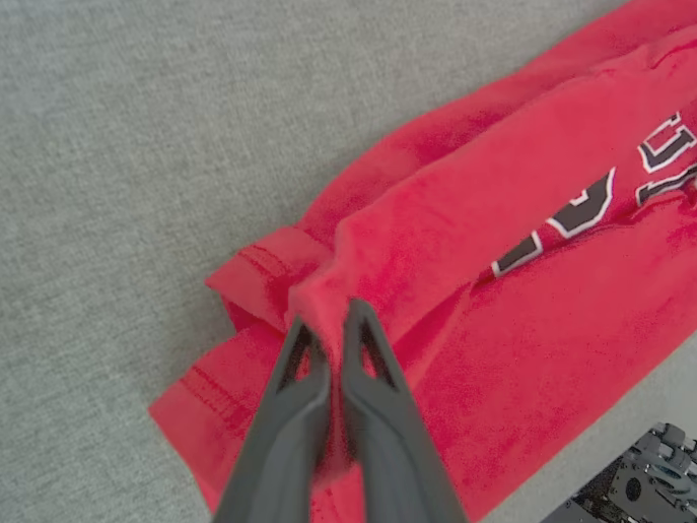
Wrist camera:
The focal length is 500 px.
Distance of the point at (209, 395) from the lens? Measure in millimetres. Digits only.

129

Estimate the camera's range to the point at (90, 12). Measure in millimetres. Digits only.

146

Need depth of the point at (466, 268) from the camera. Measure in millimetres. Digits only.

145

Quick one: depth of the point at (220, 435)? Measure in millimetres. Digits only.

124

I need to know if the point at (127, 468) is closer than 300 mm to the camera.

yes

Estimate the distance between the camera and the point at (666, 97). Measure in millimetres. Digits only.

194

The point at (386, 102) is how far from the camera? Measure in millimetres. Digits only.

182

